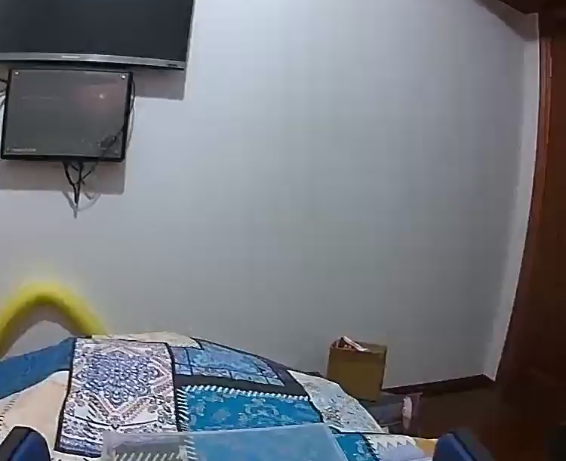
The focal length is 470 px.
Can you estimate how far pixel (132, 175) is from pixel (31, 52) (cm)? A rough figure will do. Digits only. 53
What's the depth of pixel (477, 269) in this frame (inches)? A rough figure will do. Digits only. 83
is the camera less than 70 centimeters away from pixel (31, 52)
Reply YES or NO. NO.
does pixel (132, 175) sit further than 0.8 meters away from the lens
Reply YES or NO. YES.
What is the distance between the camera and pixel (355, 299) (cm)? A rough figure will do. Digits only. 185
